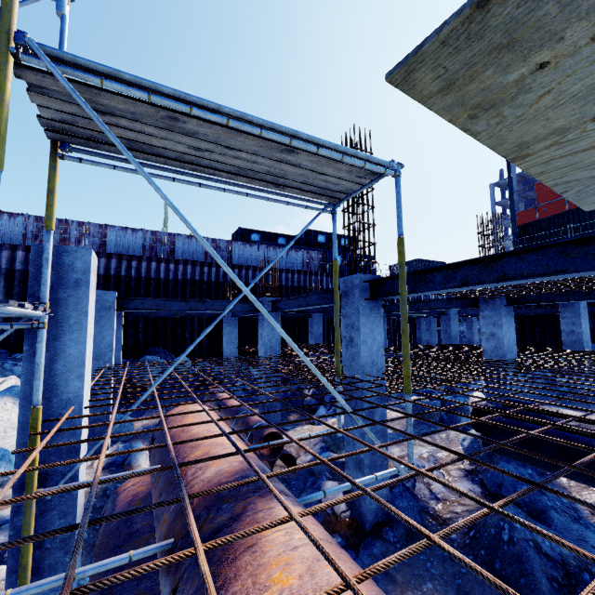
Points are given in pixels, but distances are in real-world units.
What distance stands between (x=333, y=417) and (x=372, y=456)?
6467 millimetres

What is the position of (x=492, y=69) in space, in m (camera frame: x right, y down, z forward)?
(0.69, -0.81, 1.05)

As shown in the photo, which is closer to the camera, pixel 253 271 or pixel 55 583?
pixel 55 583

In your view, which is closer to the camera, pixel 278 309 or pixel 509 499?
pixel 509 499

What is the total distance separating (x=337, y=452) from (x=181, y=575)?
21.6 feet

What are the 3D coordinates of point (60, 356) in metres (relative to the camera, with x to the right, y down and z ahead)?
(-2.87, 0.72, 3.61)

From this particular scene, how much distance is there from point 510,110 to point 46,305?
14.2 ft

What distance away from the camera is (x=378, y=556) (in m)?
5.02

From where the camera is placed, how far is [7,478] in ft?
19.5

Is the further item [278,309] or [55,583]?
[278,309]

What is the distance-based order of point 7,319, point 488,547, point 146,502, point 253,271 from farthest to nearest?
point 253,271 > point 7,319 > point 488,547 > point 146,502

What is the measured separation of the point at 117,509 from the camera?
431 cm

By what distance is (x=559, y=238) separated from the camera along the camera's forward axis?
1842cm

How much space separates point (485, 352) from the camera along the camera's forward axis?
8547mm

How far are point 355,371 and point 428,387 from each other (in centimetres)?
161

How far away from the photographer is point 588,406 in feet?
33.8

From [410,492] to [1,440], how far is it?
9.71 metres

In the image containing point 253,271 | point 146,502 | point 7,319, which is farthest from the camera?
point 253,271

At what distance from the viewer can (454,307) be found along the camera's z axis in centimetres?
974

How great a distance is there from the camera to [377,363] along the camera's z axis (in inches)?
234

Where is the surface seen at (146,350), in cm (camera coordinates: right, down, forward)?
(-867, 302, 1708)

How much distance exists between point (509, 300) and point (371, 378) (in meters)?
5.32

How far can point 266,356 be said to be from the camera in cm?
1014
